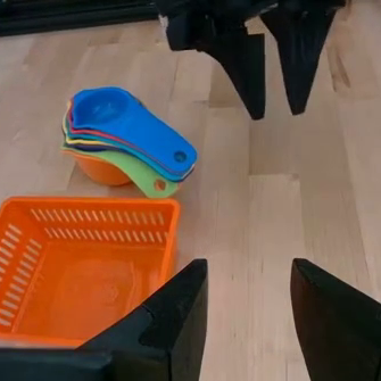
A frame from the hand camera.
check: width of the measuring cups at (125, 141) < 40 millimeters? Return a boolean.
false
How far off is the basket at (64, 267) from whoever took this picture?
325 millimeters
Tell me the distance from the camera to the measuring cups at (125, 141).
313 millimeters
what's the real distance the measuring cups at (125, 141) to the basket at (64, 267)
124 millimeters
